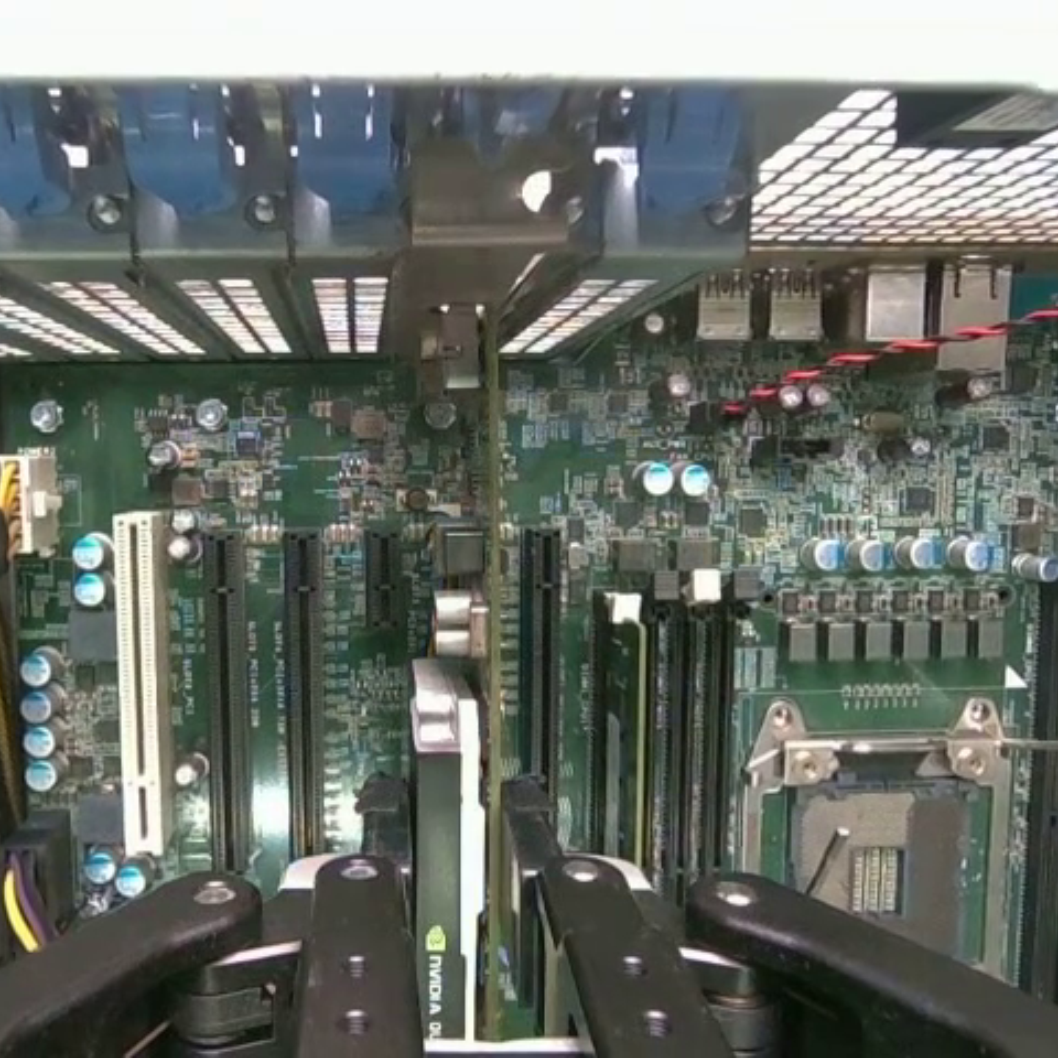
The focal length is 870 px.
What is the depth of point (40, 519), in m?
0.21
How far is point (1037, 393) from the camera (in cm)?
23.2
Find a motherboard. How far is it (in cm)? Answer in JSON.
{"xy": [779, 600], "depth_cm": 23.3}
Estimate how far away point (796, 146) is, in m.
0.13
